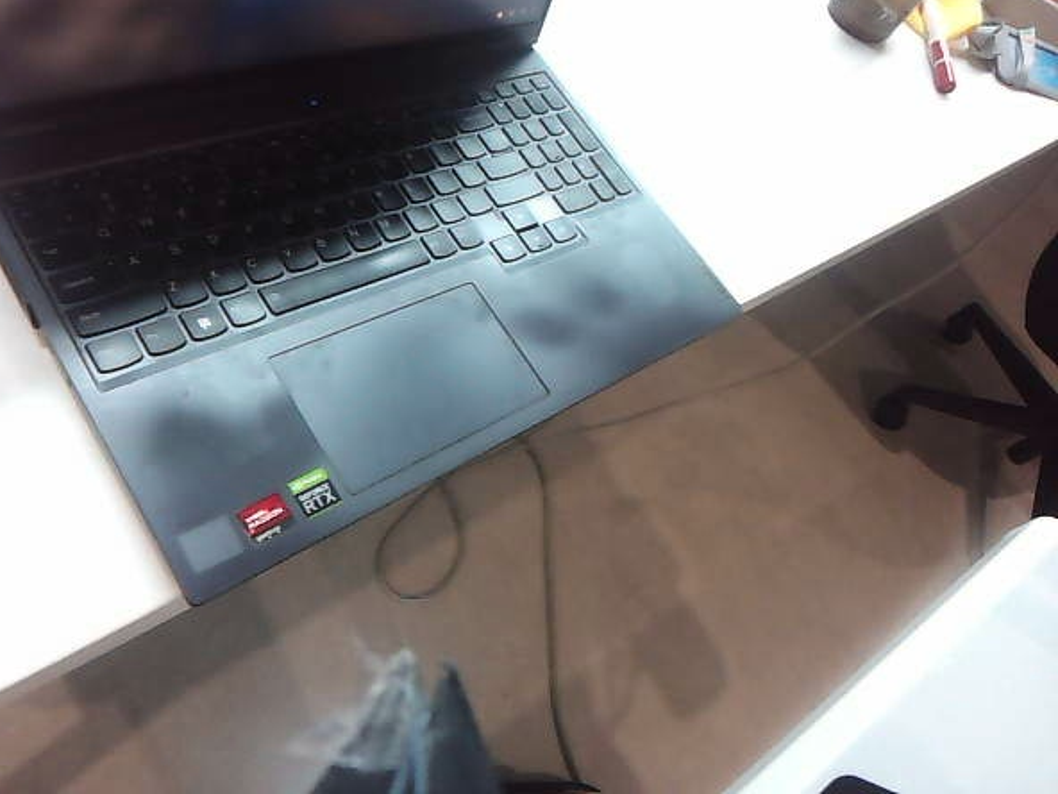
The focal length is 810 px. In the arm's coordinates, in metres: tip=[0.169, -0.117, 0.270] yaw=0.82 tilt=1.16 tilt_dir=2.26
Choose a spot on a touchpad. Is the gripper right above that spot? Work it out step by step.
Touchpad: pixel (406, 381)
Spot straight below the gripper: below the picture
Gap right in the picture ~ 0.029 m
Gap up in the picture ~ 0.199 m
Picture right, in the arm's axes = (cos(yaw), sin(yaw)) = (cos(0.82), sin(0.82)) = (0.682, 0.731)
Picture up, in the arm's axes = (-sin(yaw), cos(yaw)) = (-0.731, 0.682)
Move = gap right * picture right + gap up * picture up = 0.029 * (0.682, 0.731) + 0.199 * (-0.731, 0.682) = (-0.126, 0.157) m
Goal = tip + move = (0.169, -0.117) + (-0.126, 0.157) = (0.043, 0.040) m
Distance to move = sqrt((-0.126)**2 + 0.157**2) = 0.201 m
Lined up (within 0.02 m)? 0.201 >= 0.02, so no
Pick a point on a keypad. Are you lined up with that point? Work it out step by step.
Keypad: pixel (301, 202)
Spot straight below the gripper: below the picture
Gap right in the picture ~ -0.037 m
Gap up in the picture ~ 0.292 m
Picture right, in the arm's axes = (cos(yaw), sin(yaw)) = (cos(0.82), sin(0.82)) = (0.682, 0.731)
Picture up, in the arm's axes = (-sin(yaw), cos(yaw)) = (-0.731, 0.682)
Move = gap right * picture right + gap up * picture up = -0.037 * (0.682, 0.731) + 0.292 * (-0.731, 0.682) = (-0.239, 0.172) m
Goal = tip + move = (0.169, -0.117) + (-0.239, 0.172) = (-0.070, 0.055) m
Distance to move = sqrt((-0.239)**2 + 0.172**2) = 0.294 m
Lined up (within 0.02 m)? 0.294 >= 0.02, so no
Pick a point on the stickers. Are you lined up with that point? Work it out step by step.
Stickers: pixel (260, 519)
Spot straight below the gripper: below the picture
Gap right in the picture ~ -0.025 m
Gap up in the picture ~ 0.120 m
Picture right, in the arm's axes = (cos(yaw), sin(yaw)) = (cos(0.82), sin(0.82)) = (0.682, 0.731)
Picture up, in the arm's axes = (-sin(yaw), cos(yaw)) = (-0.731, 0.682)
Move = gap right * picture right + gap up * picture up = -0.025 * (0.682, 0.731) + 0.120 * (-0.731, 0.682) = (-0.105, 0.064) m
Goal = tip + move = (0.169, -0.117) + (-0.105, 0.064) = (0.064, -0.053) m
Distance to move = sqrt((-0.105)**2 + 0.064**2) = 0.123 m
Lined up (within 0.02 m)? 0.123 >= 0.02, so no
